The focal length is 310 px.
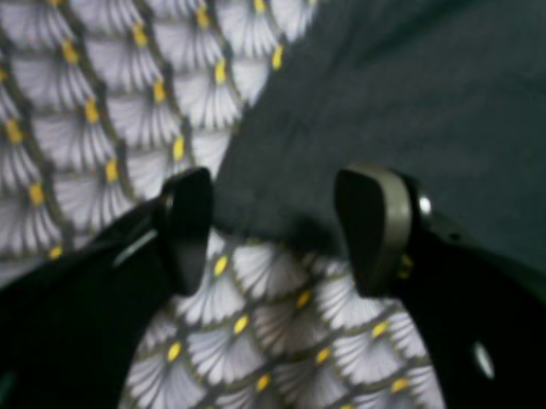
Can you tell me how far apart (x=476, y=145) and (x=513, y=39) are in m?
0.07

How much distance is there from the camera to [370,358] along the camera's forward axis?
0.14 m

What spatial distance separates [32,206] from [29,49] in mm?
64

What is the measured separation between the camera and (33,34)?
0.13 m

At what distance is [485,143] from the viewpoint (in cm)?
15.1

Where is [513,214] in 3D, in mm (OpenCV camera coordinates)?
(120, 5, 149)

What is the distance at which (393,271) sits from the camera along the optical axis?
85 millimetres

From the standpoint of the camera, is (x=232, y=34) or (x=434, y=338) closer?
(x=434, y=338)

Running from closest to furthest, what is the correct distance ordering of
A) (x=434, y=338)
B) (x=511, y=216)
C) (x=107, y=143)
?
(x=434, y=338) → (x=107, y=143) → (x=511, y=216)

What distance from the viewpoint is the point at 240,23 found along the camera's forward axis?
14.1 cm

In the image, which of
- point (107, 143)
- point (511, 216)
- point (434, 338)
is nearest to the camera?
point (434, 338)

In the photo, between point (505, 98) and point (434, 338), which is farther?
point (505, 98)

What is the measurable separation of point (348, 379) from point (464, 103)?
144 millimetres

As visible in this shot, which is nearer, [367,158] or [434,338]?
[434,338]

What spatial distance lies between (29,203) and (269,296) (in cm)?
10.2

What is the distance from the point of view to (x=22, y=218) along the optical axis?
122 mm

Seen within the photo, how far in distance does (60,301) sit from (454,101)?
6.89 inches

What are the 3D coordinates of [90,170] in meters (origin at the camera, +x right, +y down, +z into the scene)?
(-0.073, -0.014, 0.126)

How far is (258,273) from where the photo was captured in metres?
0.13

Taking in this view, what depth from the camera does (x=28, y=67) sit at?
0.418ft

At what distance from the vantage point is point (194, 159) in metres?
0.13

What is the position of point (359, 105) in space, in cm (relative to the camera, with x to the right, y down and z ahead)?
(4.1, -4.7, 14.5)

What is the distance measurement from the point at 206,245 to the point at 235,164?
0.04 metres
